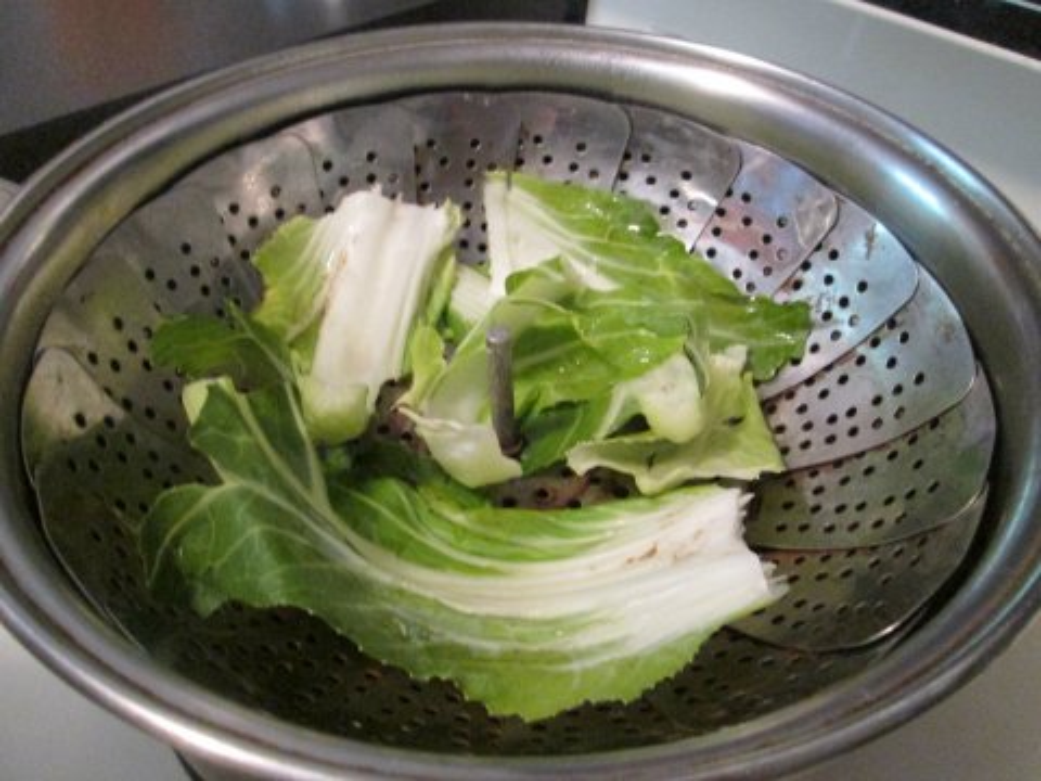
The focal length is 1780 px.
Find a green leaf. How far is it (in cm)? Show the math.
Pixel: (454, 567)
Edges: (155, 506), (757, 606)
Size in the image = √((757 - 155)² + (606 - 506)²) = 610 px
Actual size ≈ 13.3 cm
Distance from the camera = focal length · actual size / size in the image = 1780 · 13.3 / 610 = 38.8 cm
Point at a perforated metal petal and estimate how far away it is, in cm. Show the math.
Pixel: (859, 586)
Edges: (749, 634), (974, 532)
Size in the image = √((974 - 749)² + (634 - 532)²) = 247 px
Actual size ≈ 5.3 cm
Distance from the camera = focal length · actual size / size in the image = 1780 · 5.3 / 247 = 38.2 cm
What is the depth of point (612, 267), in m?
0.450
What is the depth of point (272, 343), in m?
0.430
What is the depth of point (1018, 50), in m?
0.467
